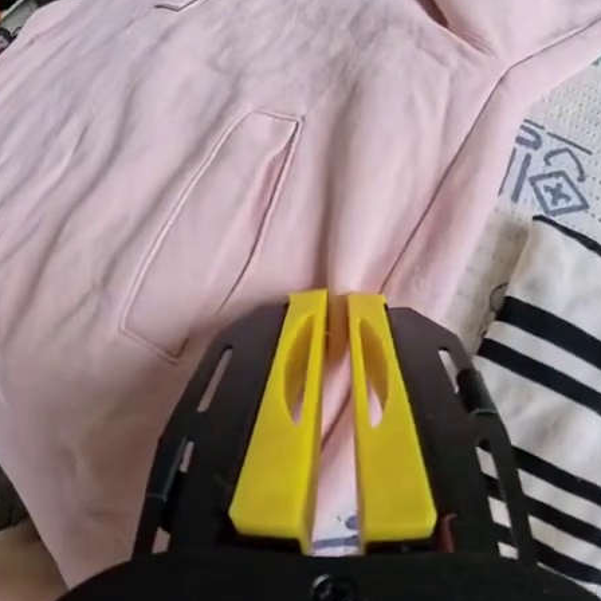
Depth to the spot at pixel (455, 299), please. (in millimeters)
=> Roughly 178 millimeters.
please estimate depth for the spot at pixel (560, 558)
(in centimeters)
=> Roughly 11.8 centimeters.
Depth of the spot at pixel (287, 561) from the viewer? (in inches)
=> Roughly 1.9 inches.
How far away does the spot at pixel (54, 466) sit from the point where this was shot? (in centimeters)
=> Roughly 18.6 centimeters.
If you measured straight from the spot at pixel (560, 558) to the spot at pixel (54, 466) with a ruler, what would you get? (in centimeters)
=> Roughly 27.0 centimeters.
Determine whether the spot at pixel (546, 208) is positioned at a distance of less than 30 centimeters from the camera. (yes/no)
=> Yes.
